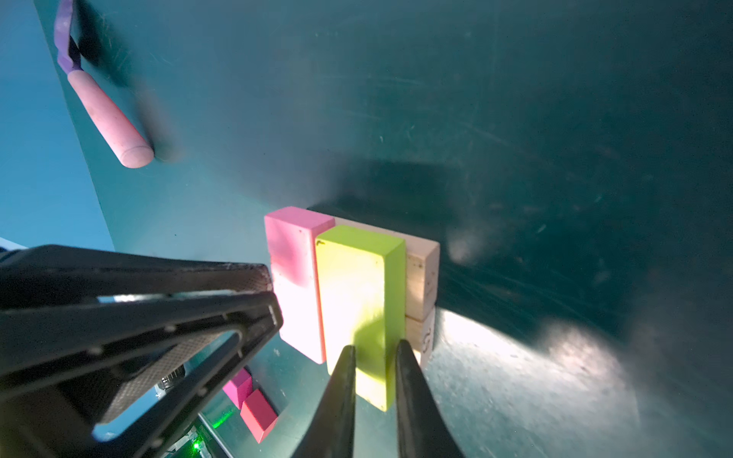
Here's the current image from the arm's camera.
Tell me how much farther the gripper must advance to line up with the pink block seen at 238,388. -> About 7.9 centimetres.
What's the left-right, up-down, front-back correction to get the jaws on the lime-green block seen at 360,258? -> The move is 0.2 centimetres left, 3.8 centimetres up and 0.5 centimetres forward.
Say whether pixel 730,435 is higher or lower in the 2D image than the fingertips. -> Pixel 730,435 is lower in the 2D image.
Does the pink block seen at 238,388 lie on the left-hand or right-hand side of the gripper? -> From what I can see, left.
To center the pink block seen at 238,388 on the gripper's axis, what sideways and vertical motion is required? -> Aligning the claw with the pink block seen at 238,388 in the gripper frame takes 11.6 centimetres left and 15.1 centimetres down.
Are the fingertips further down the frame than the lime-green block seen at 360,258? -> Yes.
